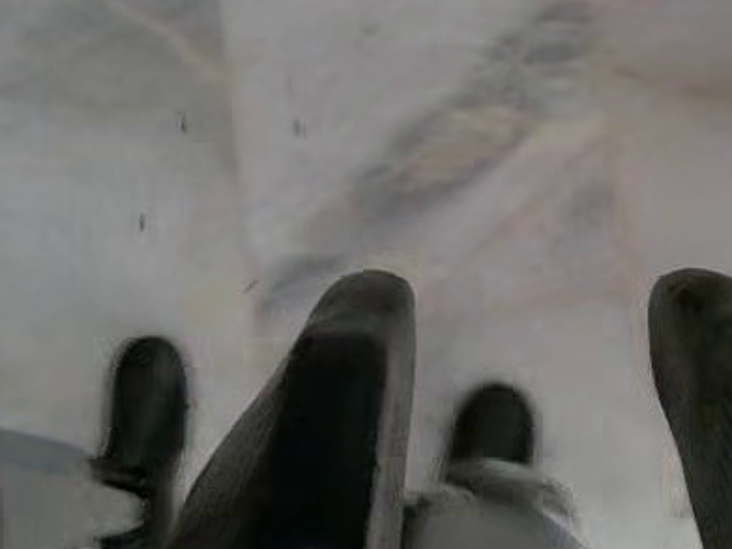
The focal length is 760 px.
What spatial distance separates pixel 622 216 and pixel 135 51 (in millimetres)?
472

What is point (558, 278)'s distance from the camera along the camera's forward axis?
647 mm

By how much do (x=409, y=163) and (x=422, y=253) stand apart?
81mm

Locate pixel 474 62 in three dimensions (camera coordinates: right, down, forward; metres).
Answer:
(0.096, -0.189, 0.662)

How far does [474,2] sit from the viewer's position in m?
0.664

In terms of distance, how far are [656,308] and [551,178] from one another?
575 millimetres

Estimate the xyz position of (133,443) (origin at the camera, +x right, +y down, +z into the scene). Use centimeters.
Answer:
(-19.2, 13.8, 64.7)

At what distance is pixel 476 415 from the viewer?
0.639 m

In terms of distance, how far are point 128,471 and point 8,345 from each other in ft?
0.635

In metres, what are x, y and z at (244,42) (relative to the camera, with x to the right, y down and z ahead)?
(-0.113, -0.215, 0.697)

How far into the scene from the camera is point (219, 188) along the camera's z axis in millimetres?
697

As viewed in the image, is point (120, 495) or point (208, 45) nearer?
point (120, 495)

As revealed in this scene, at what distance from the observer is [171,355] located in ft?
2.254

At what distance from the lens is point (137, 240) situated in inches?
27.90

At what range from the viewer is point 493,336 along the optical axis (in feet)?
2.149

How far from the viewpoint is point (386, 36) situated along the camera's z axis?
67.6 cm

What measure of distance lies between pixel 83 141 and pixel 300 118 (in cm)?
20.8

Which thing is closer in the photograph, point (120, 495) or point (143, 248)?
point (120, 495)

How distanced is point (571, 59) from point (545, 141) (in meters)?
0.077

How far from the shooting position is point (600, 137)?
0.644m

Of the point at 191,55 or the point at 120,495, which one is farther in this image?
the point at 191,55
